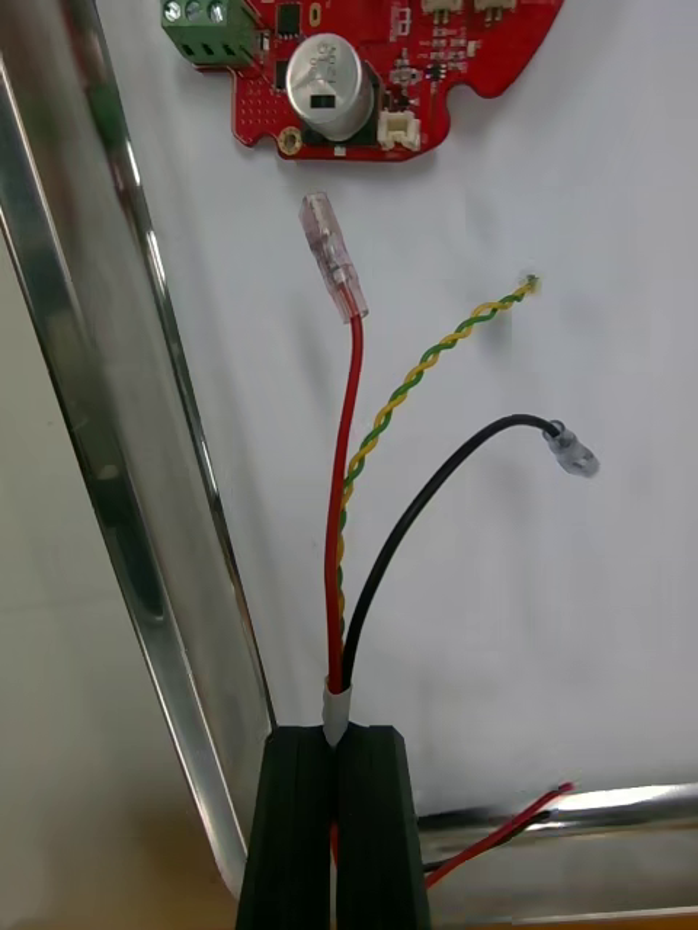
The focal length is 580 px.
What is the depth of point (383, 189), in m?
0.14
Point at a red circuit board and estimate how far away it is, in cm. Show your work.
Location: (406, 50)
Endpoints: (233, 80), (514, 80)
Apparent span = 514 - 233 = 281 px
Physical span ~ 6.3 cm
Depth = focal length * physical span / apparent span = 580 * 6.3 / 281 = 13.0 cm
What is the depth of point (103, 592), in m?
0.18
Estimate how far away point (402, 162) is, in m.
0.13
